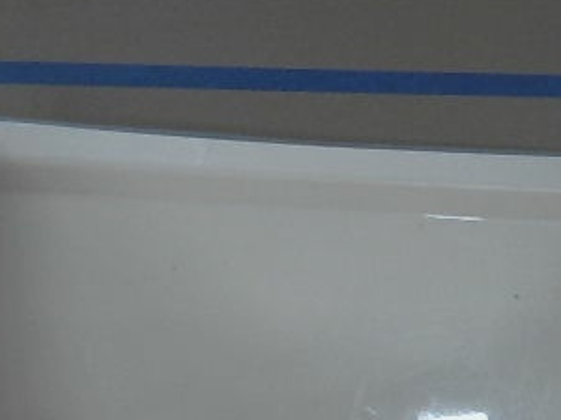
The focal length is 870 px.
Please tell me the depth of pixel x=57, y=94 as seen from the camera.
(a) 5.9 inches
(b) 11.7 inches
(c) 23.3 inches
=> b
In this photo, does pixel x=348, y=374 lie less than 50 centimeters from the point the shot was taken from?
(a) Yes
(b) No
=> a
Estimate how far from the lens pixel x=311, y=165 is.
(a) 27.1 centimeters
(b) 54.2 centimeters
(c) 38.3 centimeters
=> a
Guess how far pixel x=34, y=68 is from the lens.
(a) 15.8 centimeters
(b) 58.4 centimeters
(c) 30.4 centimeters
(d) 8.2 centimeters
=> c
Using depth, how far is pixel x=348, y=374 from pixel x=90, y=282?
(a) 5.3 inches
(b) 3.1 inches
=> b
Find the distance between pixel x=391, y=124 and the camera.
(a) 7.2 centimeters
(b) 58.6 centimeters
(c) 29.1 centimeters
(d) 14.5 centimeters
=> c
